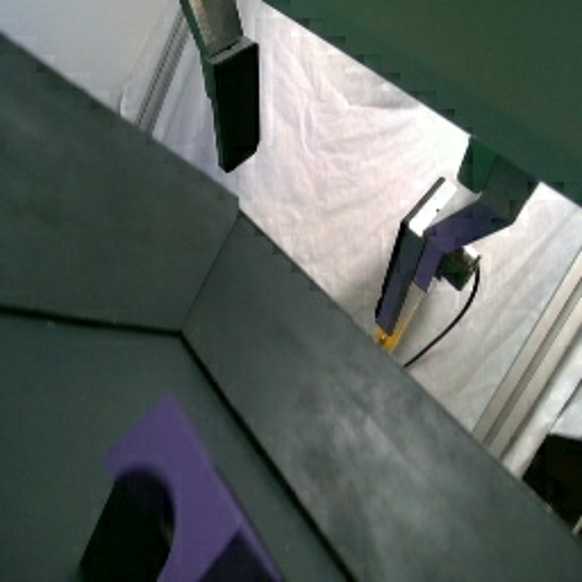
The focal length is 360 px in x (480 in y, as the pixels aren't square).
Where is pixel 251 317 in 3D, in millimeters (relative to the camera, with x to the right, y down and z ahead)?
(-48, 26, 523)

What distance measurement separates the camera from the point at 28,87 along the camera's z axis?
1.193 feet

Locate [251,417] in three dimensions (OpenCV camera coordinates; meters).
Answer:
(-0.041, 0.115, 0.440)

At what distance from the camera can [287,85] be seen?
0.771 metres

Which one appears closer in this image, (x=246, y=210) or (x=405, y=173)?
(x=405, y=173)

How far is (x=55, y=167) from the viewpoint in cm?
37.9

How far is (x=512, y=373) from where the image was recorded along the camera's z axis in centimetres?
48.4

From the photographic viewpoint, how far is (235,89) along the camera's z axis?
144mm

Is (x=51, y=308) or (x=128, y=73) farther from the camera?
(x=128, y=73)

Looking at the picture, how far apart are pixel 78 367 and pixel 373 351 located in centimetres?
36.0

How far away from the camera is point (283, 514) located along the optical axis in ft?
1.218

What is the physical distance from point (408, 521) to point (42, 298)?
0.419 meters

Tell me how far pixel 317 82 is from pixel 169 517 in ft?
2.310

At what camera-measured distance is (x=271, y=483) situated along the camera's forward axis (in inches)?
15.77

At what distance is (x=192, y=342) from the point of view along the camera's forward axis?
0.499m

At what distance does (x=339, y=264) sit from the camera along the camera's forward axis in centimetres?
65.5

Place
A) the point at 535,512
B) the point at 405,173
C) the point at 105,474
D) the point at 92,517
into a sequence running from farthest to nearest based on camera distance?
the point at 405,173
the point at 535,512
the point at 105,474
the point at 92,517

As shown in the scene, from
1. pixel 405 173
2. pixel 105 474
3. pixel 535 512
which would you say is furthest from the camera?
pixel 405 173

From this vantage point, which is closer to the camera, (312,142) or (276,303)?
(276,303)

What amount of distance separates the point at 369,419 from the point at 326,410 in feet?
0.178

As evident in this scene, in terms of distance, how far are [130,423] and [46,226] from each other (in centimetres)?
17.9

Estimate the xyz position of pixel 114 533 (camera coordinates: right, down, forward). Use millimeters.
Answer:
(-99, 105, 206)

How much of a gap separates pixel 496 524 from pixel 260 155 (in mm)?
635
